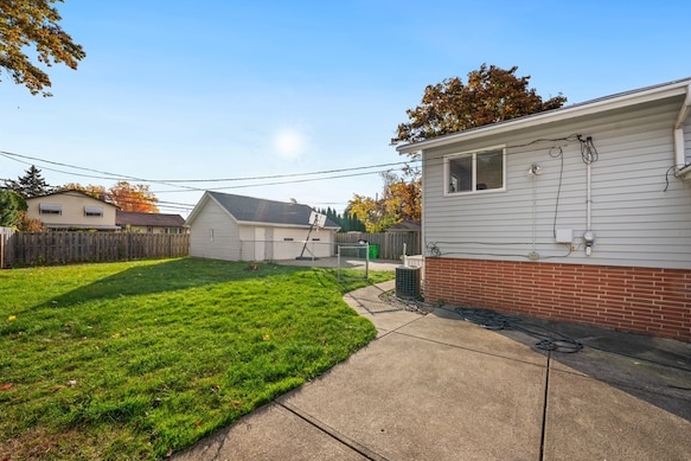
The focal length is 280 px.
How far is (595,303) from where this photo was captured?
16.2 feet

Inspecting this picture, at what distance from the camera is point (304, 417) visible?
8.22ft

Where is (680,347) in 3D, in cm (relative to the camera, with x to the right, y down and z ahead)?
(508, 178, 400)

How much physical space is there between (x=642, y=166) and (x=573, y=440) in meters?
4.94

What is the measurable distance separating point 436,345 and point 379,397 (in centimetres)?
168

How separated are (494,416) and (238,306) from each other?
495 cm

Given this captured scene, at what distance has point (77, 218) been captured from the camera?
88.9 ft

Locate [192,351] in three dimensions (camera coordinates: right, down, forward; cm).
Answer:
(-202, 160, 372)

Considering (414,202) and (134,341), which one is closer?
(134,341)

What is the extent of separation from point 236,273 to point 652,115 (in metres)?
11.7

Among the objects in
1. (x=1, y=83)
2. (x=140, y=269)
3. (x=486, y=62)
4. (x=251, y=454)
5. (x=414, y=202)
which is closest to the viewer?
(x=251, y=454)

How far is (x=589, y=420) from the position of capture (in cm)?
238

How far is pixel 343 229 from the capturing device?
36.5 meters

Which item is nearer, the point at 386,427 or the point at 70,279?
the point at 386,427

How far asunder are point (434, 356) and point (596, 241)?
154 inches

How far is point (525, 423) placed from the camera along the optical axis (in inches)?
92.9

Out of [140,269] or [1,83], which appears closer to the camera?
[1,83]

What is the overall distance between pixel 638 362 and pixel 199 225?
65.1 ft

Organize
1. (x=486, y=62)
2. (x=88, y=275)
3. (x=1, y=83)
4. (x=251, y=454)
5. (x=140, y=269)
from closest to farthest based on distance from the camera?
1. (x=251, y=454)
2. (x=1, y=83)
3. (x=88, y=275)
4. (x=140, y=269)
5. (x=486, y=62)

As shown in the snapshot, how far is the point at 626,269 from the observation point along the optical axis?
15.4 feet

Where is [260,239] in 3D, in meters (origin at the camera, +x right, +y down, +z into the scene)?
(-4.92, 0.55, 16.24)

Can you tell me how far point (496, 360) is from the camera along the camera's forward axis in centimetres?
361

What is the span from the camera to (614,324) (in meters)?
4.76
